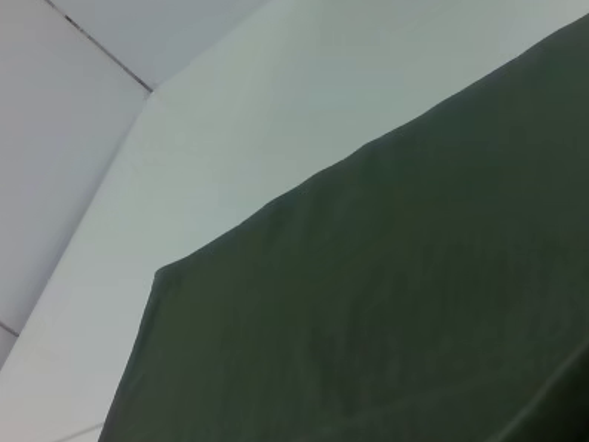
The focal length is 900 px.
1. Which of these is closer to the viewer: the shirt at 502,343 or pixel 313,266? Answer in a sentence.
The shirt at 502,343 is nearer.
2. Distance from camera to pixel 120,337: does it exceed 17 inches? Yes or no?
Yes
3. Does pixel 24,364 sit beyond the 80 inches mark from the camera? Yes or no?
No
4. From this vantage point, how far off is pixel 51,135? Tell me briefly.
41.9 inches from the camera.
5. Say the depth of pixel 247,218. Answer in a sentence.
Its depth is about 27.8 inches.
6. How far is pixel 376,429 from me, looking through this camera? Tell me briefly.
Approximately 17.0 inches.
